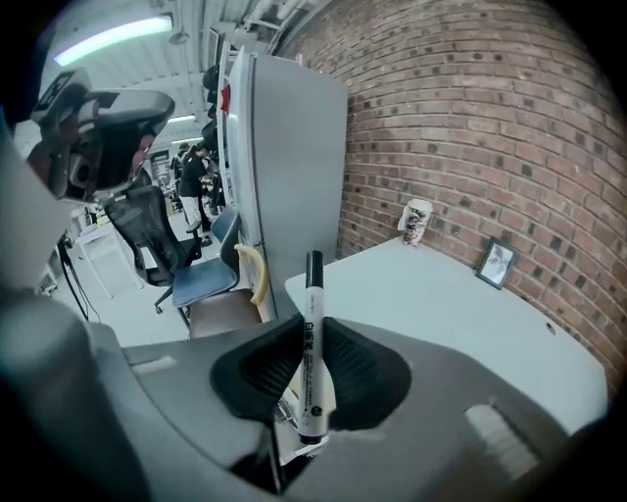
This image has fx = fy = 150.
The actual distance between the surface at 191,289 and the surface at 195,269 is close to 0.190 m.
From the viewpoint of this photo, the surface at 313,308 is 0.107 m away.
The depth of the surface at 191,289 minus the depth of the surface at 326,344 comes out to 0.543 m.
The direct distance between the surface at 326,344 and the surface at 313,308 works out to 0.030 m.
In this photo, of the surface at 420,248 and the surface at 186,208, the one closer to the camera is the surface at 420,248.
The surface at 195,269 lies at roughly 0.783 m from the camera.
